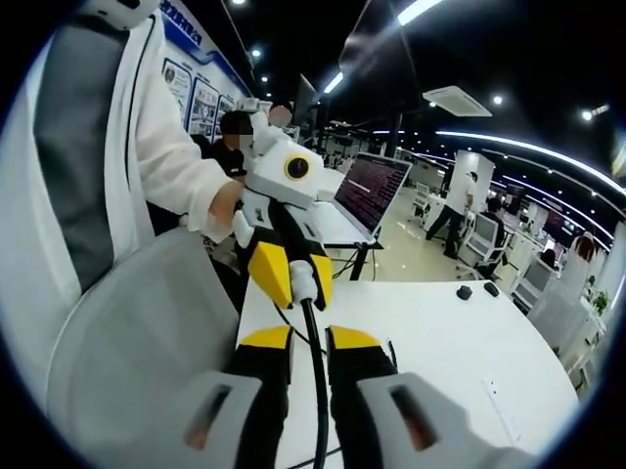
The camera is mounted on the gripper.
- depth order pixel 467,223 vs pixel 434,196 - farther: pixel 434,196
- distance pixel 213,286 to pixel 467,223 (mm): 3700
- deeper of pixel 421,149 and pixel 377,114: pixel 421,149
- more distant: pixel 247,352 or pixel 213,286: pixel 213,286
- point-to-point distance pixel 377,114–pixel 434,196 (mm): 4126
